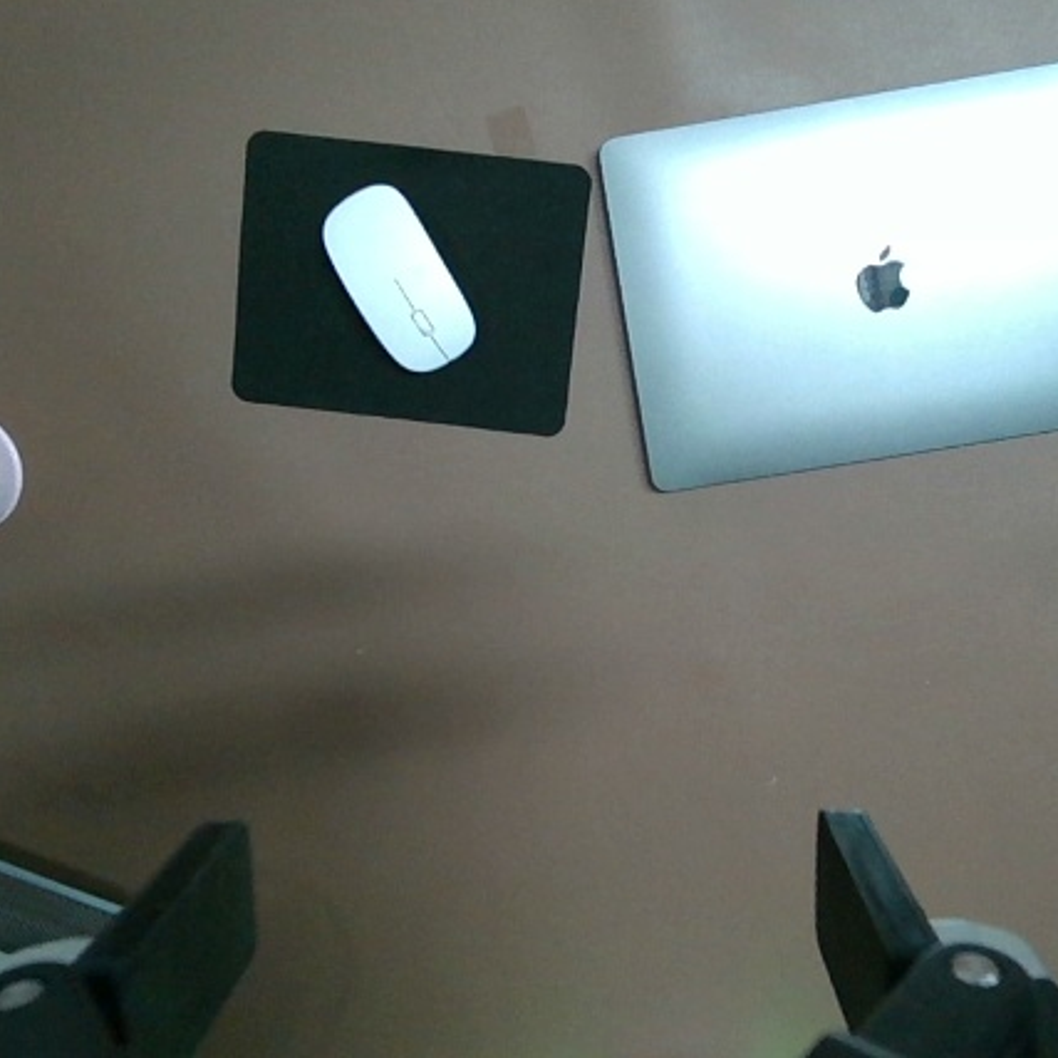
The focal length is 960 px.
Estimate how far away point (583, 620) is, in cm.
60.8
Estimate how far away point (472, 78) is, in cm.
56.2
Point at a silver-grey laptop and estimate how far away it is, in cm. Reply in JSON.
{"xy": [898, 271], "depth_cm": 56.7}
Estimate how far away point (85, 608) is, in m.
0.615
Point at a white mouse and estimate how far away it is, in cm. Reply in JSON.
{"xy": [402, 288], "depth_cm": 56.2}
